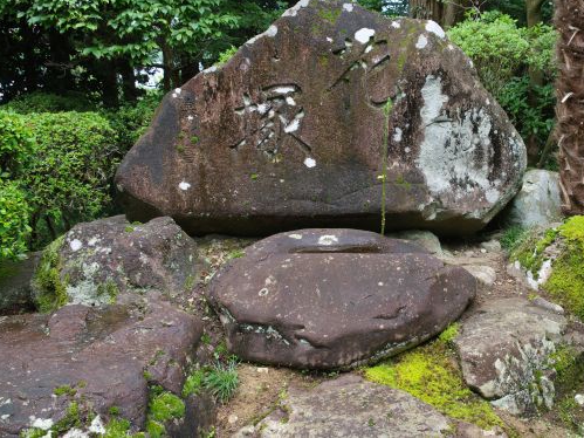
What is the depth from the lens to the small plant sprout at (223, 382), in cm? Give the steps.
Edges: (221, 362), (221, 403)
True size across the view ≈ 27.2 cm
Size in the image = 403 − 362 = 41 px
Focal length ≈ 540 px
Depth = focal length × true size / size in the image = 540 × 27.2 / 41 = 358.2 cm
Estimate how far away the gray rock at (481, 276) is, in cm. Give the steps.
Edges: (463, 266), (495, 280)
True size across the view ≈ 33.0 cm
Size in the image = √((495 − 463)² + (280 − 266)²) = 35 px
Depth = focal length × true size / size in the image = 540 × 33.0 / 35 = 509.1 cm
